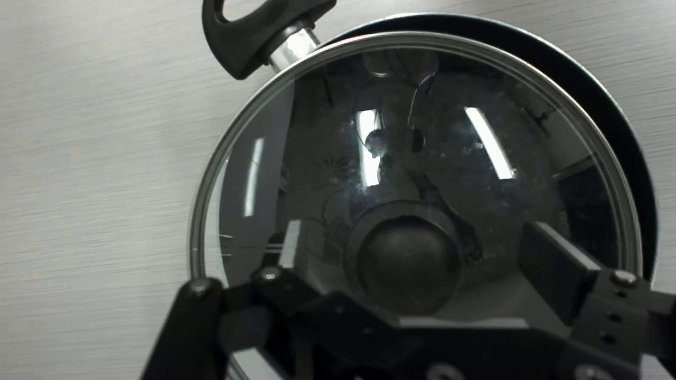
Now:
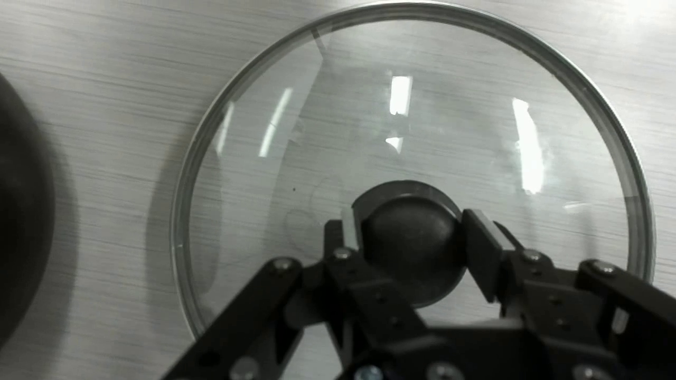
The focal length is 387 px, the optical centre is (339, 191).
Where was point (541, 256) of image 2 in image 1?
on the gripper
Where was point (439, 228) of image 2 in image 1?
moved
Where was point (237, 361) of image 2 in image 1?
on the gripper
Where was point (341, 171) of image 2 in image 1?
out of view
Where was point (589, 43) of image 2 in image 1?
out of view
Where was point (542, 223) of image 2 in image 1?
out of view
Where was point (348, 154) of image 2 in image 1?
out of view
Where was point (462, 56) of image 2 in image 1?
out of view
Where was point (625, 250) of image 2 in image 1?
out of view
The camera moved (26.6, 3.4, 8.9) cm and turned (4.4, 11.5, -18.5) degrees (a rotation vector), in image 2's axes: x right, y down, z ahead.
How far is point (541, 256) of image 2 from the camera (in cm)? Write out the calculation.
In image 1: it moves with the camera, so can't triangulate
Depth by eye ≈ 12.6 cm
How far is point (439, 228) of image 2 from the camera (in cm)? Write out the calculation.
In image 1: it moved, so can't triangulate
Depth by eye ≈ 16.0 cm
